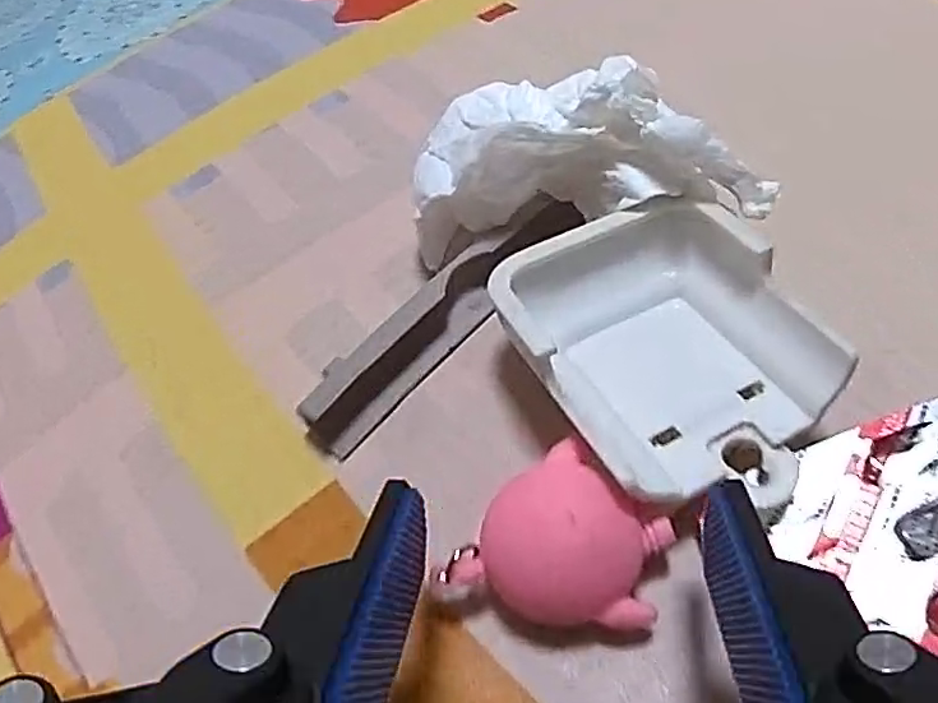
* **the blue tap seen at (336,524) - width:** No blue tap in this image.
* **pixel of the crumpled white tissue:** (572,140)
* **the white plastic tray seen at (661,345) depth:** 162 millimeters.
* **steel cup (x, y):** Steel cup not visible.
* **pink rubber toy (x, y):** (565,568)
